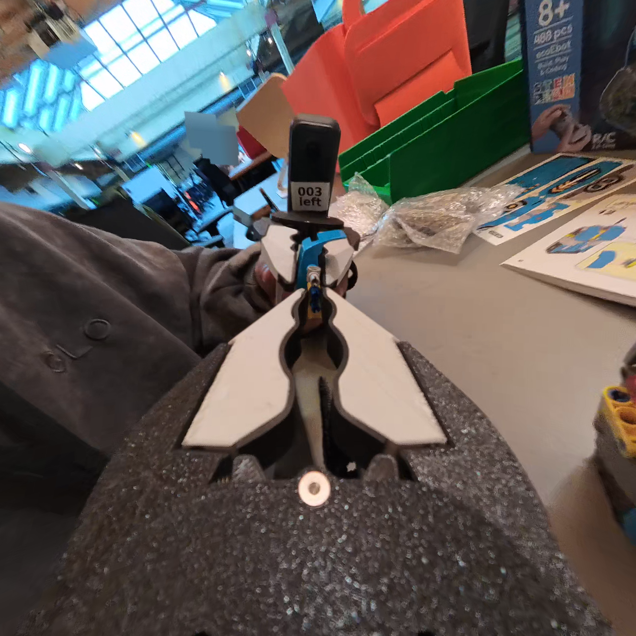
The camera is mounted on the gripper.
Of the two, the spot at pixel <78, 181> and the spot at pixel <451, 10>, the farther is the spot at pixel <78, 181>.
With the spot at pixel <437, 120> set to zero depth, the spot at pixel <258, 95> sits at 340 mm.
The distance separating the spot at pixel <78, 181> and the spot at pixel <33, 169> is roughly 580 mm.
The spot at pixel <25, 297> has a depth from the camera of 231 mm.
The straight-line distance between the spot at pixel <451, 10> and the spot at pixel <331, 61> is 236 mm.
Seen from the camera, the spot at pixel <33, 169> lies further off than the spot at pixel <331, 61> by about 4045 mm.
The spot at pixel <25, 297> and the spot at pixel <437, 120> are 714 mm apart.
